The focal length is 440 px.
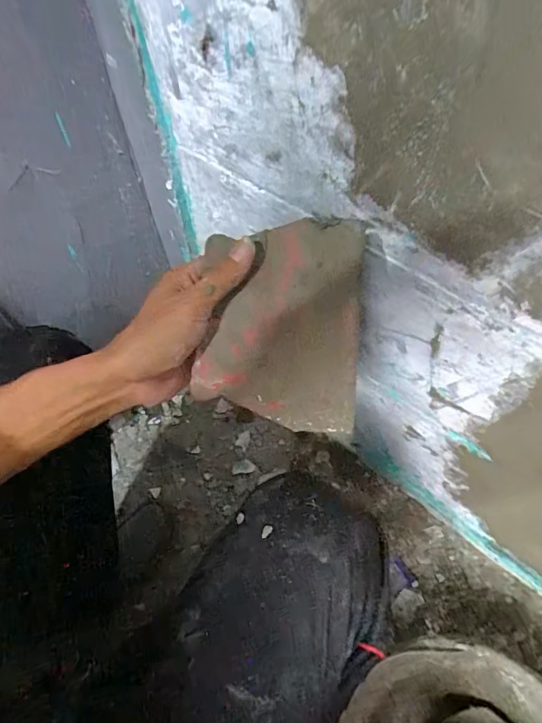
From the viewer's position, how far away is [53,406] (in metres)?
0.330

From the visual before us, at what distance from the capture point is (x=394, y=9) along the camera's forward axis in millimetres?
266

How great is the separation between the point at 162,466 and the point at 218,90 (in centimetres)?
61.8

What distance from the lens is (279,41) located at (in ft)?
1.108

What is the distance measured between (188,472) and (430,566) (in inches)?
17.10

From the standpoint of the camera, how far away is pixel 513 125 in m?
0.266

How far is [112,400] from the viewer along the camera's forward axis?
13.32 inches

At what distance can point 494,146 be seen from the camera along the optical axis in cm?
27.8

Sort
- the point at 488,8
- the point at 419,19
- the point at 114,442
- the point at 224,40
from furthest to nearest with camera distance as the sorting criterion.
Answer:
the point at 114,442 → the point at 224,40 → the point at 419,19 → the point at 488,8

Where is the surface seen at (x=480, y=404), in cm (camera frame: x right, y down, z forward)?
(21.6, 4.4, 45.0)

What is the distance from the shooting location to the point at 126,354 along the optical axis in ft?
1.063

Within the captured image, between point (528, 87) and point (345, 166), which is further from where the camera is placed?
point (345, 166)

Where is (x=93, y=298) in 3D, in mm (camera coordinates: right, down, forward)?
(-282, -100, 693)

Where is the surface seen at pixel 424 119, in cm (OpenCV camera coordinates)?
(10.5, -16.6, 30.0)

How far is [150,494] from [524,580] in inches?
24.01

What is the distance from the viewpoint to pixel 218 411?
0.847m

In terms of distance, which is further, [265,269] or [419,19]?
[265,269]

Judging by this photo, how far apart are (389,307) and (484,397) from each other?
130 millimetres

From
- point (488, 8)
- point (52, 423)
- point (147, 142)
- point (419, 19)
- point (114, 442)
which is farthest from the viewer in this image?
point (114, 442)

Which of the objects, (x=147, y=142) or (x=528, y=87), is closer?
(x=528, y=87)

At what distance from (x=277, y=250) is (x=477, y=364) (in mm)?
223

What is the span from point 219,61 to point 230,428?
59.4 centimetres

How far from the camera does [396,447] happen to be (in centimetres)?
65.8
